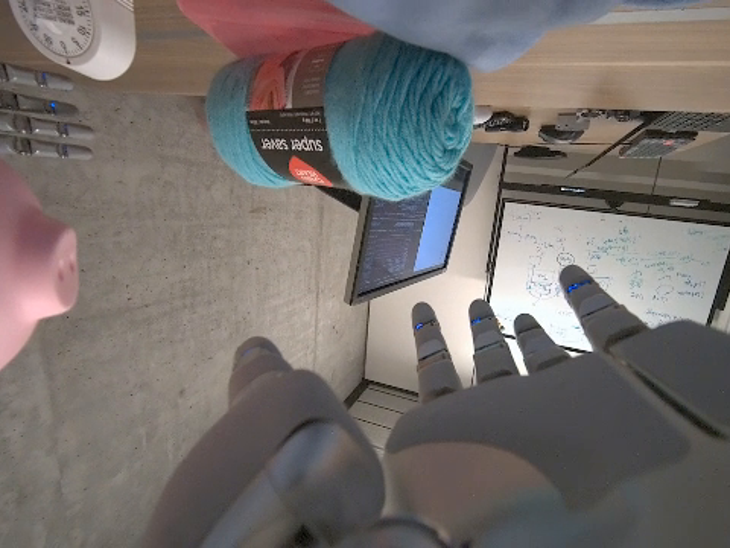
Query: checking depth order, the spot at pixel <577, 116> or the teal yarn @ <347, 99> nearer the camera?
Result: teal yarn @ <347, 99>
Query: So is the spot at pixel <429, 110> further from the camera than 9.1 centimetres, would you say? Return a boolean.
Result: true
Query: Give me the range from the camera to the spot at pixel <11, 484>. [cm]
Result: 84.5
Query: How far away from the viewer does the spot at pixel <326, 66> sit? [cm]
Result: 24.7
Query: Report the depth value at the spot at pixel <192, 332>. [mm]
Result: 1239
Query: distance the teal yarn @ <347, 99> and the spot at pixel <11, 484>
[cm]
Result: 112.0
